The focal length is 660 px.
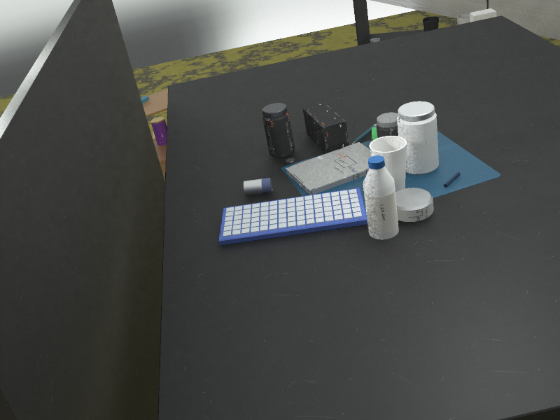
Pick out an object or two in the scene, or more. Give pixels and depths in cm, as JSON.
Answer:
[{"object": "book", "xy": [331, 169], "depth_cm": 150.9}, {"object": "cup", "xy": [392, 157], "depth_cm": 132.2}, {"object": "box", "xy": [325, 127], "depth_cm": 156.5}, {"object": "jar", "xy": [419, 136], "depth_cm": 138.9}]

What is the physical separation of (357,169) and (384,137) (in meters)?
0.13

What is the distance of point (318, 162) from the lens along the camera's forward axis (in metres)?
1.55

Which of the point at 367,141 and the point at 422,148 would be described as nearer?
the point at 422,148

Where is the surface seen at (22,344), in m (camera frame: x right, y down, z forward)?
(-0.311, 0.162, 0.795)

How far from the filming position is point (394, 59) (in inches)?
82.85

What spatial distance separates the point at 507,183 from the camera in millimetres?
1353

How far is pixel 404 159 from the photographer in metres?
1.34

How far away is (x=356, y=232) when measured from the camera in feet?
4.25

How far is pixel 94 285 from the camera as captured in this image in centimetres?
117.3

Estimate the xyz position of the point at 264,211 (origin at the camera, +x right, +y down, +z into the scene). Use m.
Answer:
(-0.032, 0.002, 1.390)

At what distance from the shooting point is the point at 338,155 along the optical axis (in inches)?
61.54

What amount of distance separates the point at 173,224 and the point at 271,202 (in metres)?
0.22

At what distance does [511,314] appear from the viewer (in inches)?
40.37

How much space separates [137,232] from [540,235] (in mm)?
974

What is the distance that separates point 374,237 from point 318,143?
0.44 meters

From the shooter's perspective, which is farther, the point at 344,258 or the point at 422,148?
the point at 422,148

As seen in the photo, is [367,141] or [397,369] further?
[367,141]
